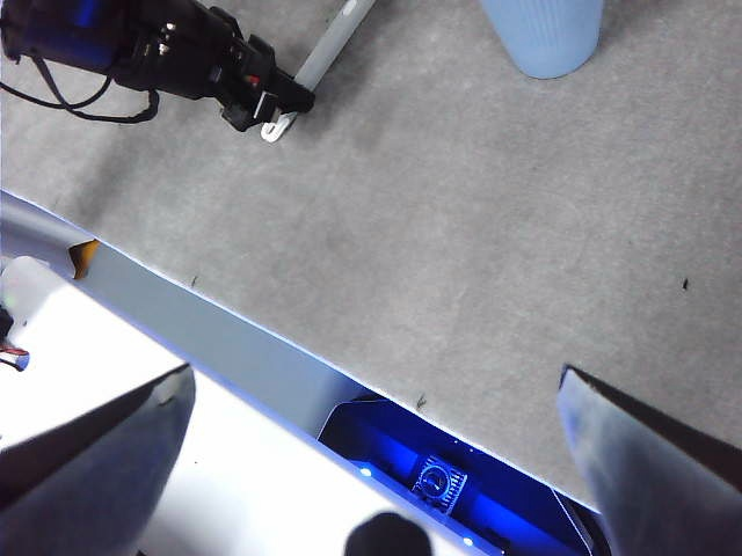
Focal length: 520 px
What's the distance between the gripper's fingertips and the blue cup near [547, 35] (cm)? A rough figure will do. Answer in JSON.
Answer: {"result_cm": 24}
